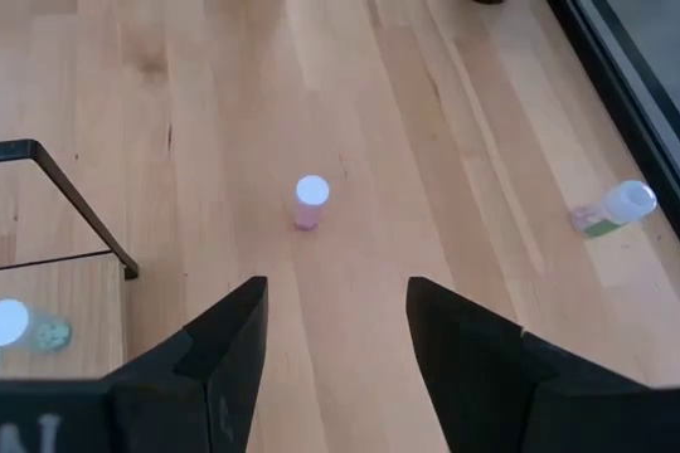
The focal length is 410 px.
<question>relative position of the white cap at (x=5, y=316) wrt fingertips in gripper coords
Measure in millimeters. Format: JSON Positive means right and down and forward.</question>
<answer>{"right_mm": -176, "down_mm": 72, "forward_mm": 101}</answer>
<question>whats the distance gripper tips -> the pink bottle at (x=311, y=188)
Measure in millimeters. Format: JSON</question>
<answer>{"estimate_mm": 223}</answer>
